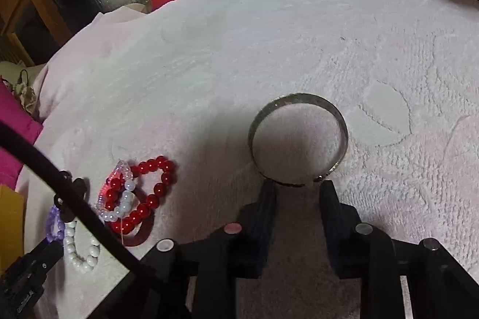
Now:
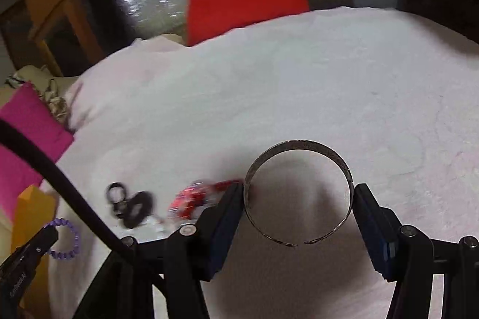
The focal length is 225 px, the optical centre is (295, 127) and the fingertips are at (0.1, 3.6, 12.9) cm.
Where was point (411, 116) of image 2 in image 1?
[395, 65]
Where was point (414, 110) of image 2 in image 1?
[399, 58]
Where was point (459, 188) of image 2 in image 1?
[464, 168]
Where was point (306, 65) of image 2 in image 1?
[265, 13]
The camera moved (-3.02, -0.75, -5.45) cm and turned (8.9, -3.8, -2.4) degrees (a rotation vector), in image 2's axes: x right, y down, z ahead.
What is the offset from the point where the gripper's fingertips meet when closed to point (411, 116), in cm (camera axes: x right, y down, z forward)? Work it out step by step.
In image 1: (395, 65)
Lens distortion: too large to triangulate
Depth by eye ~ 21.8 cm
Right of the camera ~ 12.4 cm
Down from the camera ~ -1.2 cm
Offset = (right, down, depth) - fingertips = (12.4, -1.2, 21.8) - (0.1, 3.6, 12.9) = (12.3, -4.8, 8.9) cm
If I closed now, would that point be between the fingertips? no
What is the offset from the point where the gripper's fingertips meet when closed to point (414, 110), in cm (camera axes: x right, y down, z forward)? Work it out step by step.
In image 1: (399, 58)
Lens distortion: too large to triangulate
Depth by eye ~ 22.4 cm
Right of the camera ~ 13.2 cm
Down from the camera ~ -1.9 cm
Offset = (right, down, depth) - fingertips = (13.2, -1.9, 22.4) - (0.1, 3.6, 12.9) = (13.1, -5.5, 9.5) cm
If I closed now, would that point be between the fingertips? no
